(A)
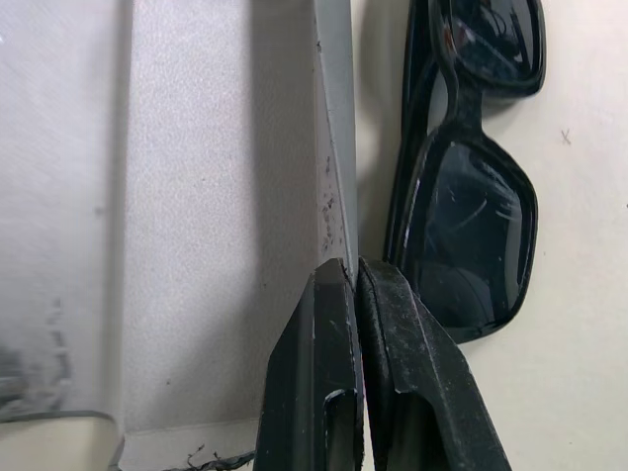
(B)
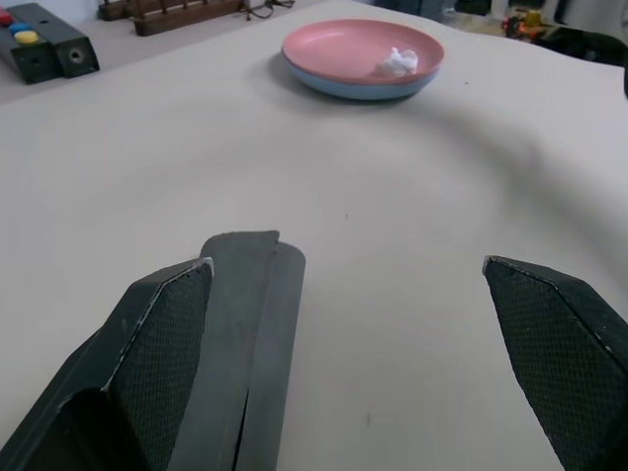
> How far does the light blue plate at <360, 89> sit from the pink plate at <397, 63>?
approximately 8.2 centimetres
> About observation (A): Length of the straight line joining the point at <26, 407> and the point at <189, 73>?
approximately 11.0 centimetres
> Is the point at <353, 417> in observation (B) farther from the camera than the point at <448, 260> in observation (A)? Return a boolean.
true
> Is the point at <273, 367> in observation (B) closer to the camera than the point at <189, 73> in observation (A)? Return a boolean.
false
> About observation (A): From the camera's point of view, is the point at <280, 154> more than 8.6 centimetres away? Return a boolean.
true
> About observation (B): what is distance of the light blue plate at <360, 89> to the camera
approximately 41.0 centimetres
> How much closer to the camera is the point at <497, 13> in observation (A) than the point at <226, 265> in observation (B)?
8.8 centimetres
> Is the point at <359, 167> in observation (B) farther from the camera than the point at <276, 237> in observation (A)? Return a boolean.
true
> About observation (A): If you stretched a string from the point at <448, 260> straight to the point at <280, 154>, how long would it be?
approximately 6.0 centimetres
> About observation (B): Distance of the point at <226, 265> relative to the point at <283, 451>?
approximately 9.7 centimetres
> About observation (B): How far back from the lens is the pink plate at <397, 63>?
approximately 45.5 centimetres
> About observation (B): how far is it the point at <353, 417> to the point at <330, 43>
approximately 49.0 centimetres
